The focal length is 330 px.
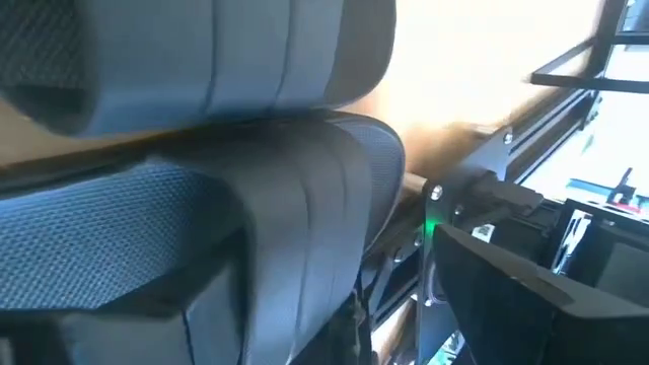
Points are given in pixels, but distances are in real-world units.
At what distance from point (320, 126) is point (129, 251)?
72 millimetres

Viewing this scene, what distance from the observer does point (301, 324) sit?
0.110m

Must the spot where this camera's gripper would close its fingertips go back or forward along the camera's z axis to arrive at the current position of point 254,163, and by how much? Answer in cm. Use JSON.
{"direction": "back", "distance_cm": 2.5}

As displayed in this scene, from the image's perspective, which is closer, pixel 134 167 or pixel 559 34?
pixel 134 167

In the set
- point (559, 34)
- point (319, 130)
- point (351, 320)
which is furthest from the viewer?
point (559, 34)

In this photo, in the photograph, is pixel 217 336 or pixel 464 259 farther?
pixel 464 259

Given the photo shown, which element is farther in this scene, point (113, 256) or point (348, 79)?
point (348, 79)

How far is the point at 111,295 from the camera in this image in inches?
3.92

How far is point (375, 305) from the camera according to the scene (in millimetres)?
183

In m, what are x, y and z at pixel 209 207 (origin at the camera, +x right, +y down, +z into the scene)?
(-0.039, 0.009, 0.112)

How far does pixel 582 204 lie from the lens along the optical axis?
21.0 cm

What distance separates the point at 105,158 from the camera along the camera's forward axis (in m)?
0.093

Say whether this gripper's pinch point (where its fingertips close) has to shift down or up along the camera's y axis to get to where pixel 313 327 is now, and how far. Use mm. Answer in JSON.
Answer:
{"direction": "down", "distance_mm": 36}

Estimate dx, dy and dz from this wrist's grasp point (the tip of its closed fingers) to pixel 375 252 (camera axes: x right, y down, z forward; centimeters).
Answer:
(1.8, 2.2, 8.2)

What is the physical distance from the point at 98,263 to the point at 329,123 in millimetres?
90

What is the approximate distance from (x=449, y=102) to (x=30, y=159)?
22.8 cm

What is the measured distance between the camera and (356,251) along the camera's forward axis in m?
0.134

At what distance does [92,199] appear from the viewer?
0.088m

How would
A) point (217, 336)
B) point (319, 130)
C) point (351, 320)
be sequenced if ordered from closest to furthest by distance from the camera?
point (217, 336) < point (319, 130) < point (351, 320)

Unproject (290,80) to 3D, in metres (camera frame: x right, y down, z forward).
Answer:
(-0.009, -0.026, 0.083)

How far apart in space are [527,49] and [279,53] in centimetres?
30.4

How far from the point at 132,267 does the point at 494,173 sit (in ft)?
0.758

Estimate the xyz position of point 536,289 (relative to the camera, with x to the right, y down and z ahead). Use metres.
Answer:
(0.041, 0.021, 0.063)

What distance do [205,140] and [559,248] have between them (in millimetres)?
228

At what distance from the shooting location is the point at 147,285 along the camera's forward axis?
0.060m

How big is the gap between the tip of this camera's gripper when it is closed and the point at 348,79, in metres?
0.063

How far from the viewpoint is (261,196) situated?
8.0 centimetres
